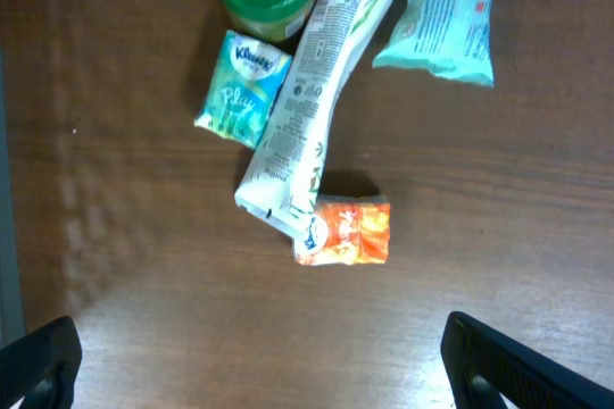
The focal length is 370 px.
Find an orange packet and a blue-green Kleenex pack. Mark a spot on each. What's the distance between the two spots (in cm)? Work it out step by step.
Orange packet: pixel (347, 233), depth ≈ 29.0 cm
Blue-green Kleenex pack: pixel (254, 64), depth ≈ 26.6 cm
Offset across the image ≈ 14.4 cm
Depth offset = 29.0 - 26.6 = 2.4 cm
Total distance = sqrt(offset across the image^2 + depth offset^2) = sqrt(14.4^2 + 2.4^2) = 14.6 cm
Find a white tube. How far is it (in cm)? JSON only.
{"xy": [276, 193], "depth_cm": 28.0}
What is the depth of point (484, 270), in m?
0.314
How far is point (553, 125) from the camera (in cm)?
28.8
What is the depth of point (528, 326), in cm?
32.0
